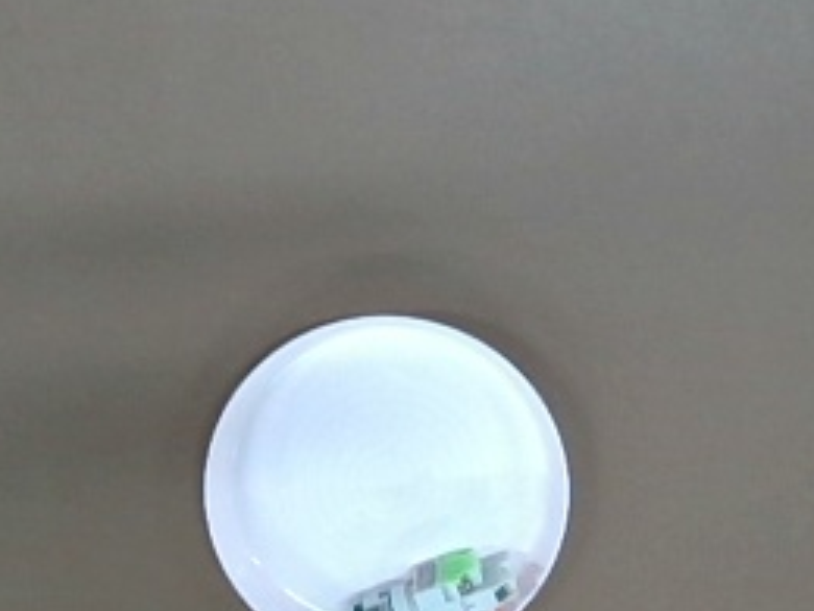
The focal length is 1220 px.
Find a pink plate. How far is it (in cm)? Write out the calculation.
Pixel: (295, 437)
Opposite edges: (205, 493), (571, 493)
Span in the image = 571 - 205 = 366 px
True span ≈ 18.4 cm
Distance from the camera = focal length * true span / span in the image = 1220 * 18.4 / 366 = 61.3 cm
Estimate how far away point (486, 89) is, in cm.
60.1
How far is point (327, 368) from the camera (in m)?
0.61
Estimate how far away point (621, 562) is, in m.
0.63
